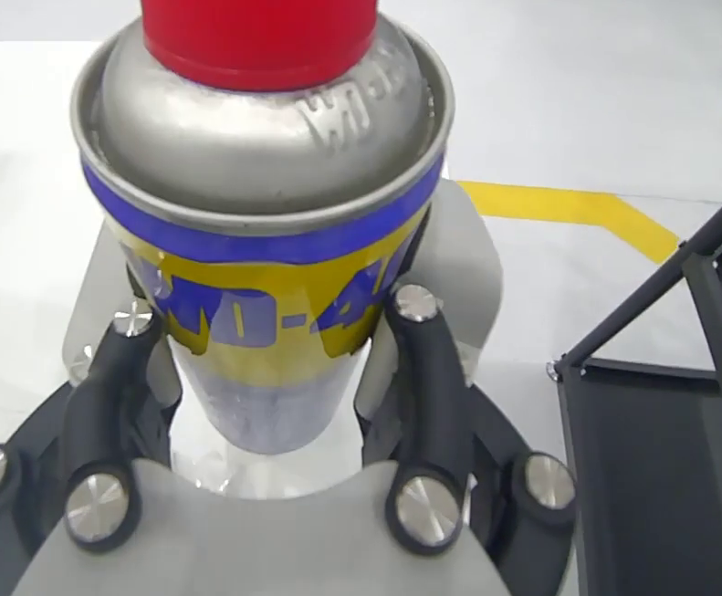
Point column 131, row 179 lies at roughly 5.9 cm from the camera.
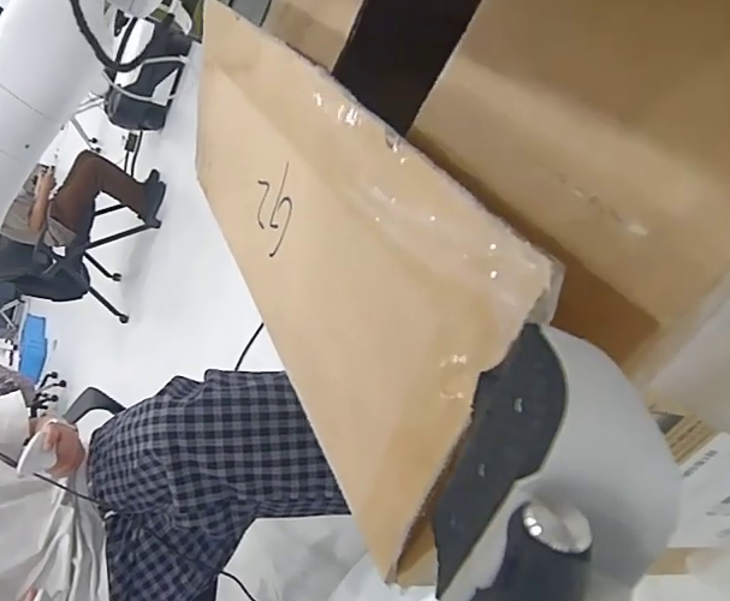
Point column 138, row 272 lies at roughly 282.7 cm from the camera.
